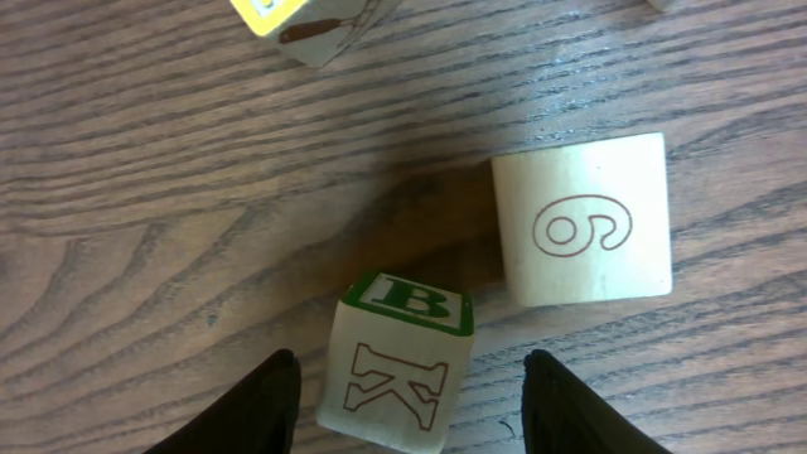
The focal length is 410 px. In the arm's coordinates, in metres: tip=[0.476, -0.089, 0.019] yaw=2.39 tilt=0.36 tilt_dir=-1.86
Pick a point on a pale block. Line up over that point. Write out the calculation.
Pale block: at (312, 27)
Spot straight below the gripper: (401, 372)
Offset right in the image ≈ -0.020 m
Offset up in the image ≈ 0.077 m
Image right, in the arm's axes = (cos(yaw), sin(yaw)) = (cos(2.39), sin(2.39)) = (-0.731, 0.683)
Image up, in the arm's axes = (-sin(yaw), cos(yaw)) = (-0.683, -0.731)
Move = offset right × image right + offset up × image up = -0.020 × (-0.731, 0.683) + 0.077 × (-0.683, -0.731) = (-0.038, -0.070) m
Target = tip + move = (0.476, -0.089) + (-0.038, -0.070) = (0.438, -0.159) m
Distance to move = √((-0.038)² + (-0.070)²) = 0.080 m
Already lined up (within 0.02 m)? 0.080 ≥ 0.02, so no
